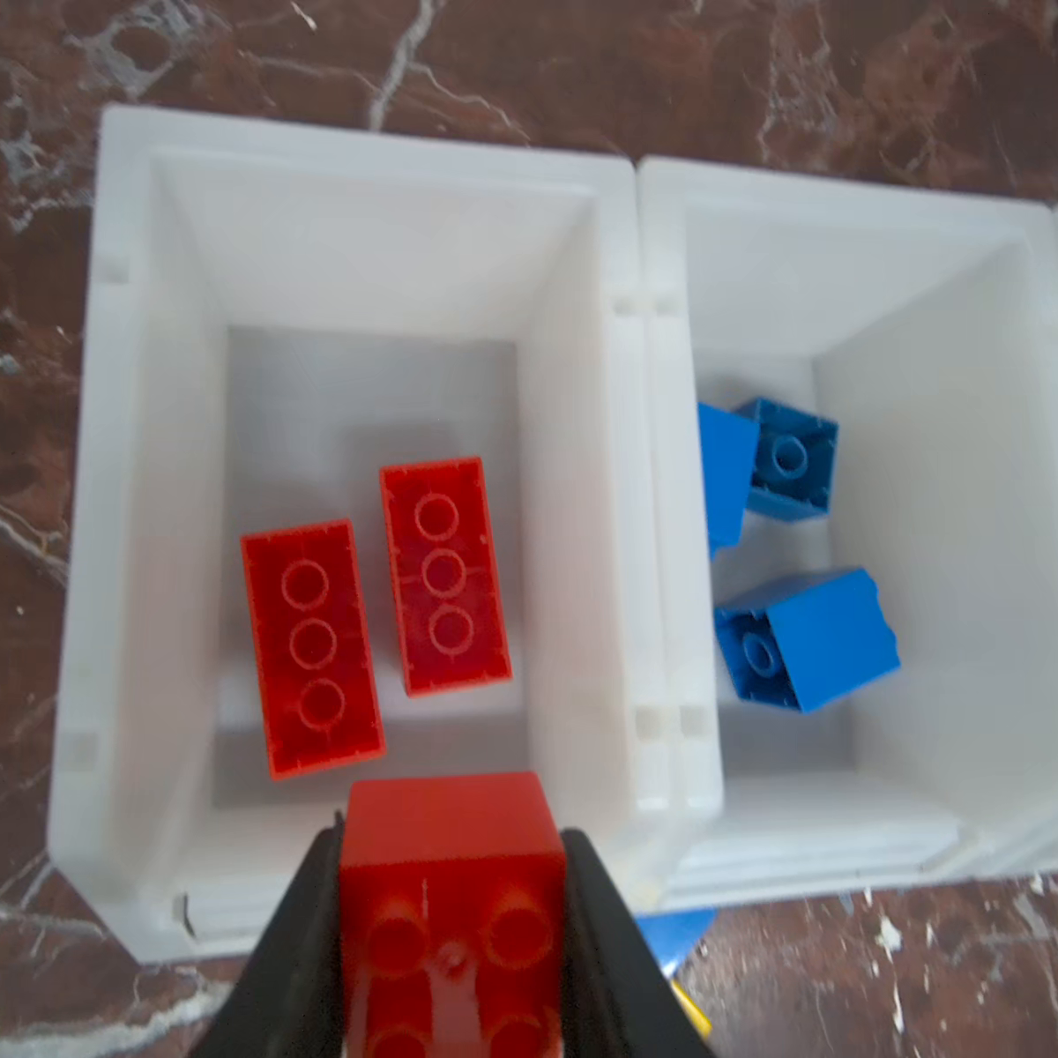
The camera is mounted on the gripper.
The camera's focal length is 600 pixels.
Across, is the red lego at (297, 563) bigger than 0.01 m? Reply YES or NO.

YES

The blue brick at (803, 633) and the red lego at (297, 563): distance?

The distance is about 15 cm.

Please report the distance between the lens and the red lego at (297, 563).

Around 17 cm.

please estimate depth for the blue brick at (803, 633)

Roughly 18 cm.

